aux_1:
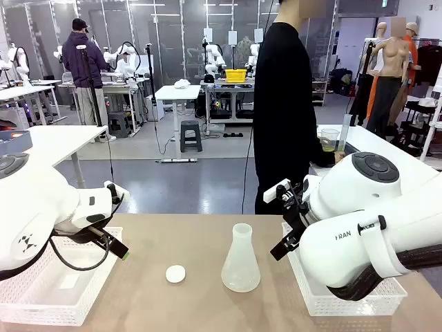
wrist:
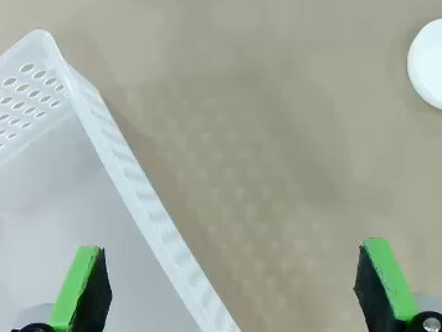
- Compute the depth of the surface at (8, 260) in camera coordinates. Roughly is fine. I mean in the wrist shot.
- 0.27 m
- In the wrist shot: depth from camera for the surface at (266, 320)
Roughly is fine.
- 0.25 m
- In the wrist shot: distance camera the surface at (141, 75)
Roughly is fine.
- 0.26 m
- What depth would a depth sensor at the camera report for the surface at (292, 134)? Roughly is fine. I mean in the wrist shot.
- 0.25 m
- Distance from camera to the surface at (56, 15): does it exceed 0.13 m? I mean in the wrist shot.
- Yes
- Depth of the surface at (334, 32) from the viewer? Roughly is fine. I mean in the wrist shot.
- 0.25 m
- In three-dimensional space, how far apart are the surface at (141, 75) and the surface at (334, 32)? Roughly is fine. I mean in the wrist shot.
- 0.12 m
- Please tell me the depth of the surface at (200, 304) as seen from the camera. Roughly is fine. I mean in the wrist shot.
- 0.20 m
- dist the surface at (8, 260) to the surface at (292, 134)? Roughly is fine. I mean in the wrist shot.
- 0.20 m
